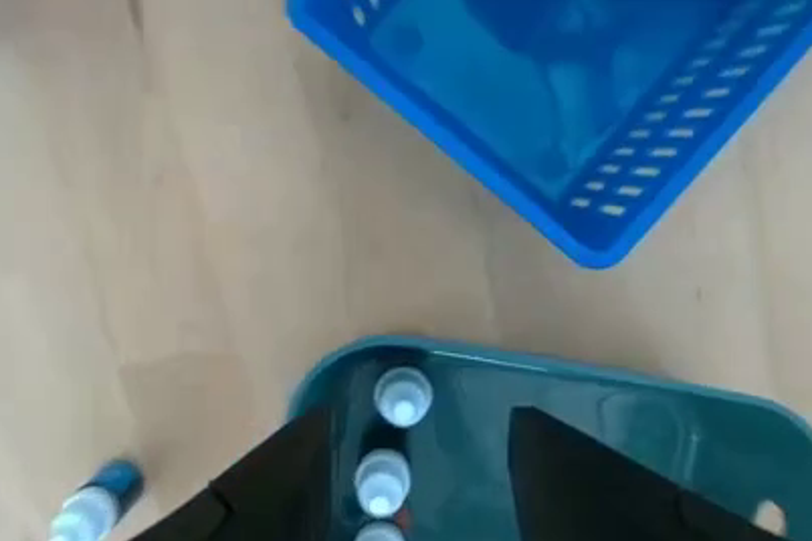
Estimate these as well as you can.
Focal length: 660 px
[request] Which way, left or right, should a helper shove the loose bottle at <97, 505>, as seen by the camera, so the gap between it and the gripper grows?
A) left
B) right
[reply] A
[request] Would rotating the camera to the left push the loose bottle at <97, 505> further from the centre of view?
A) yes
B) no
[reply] B
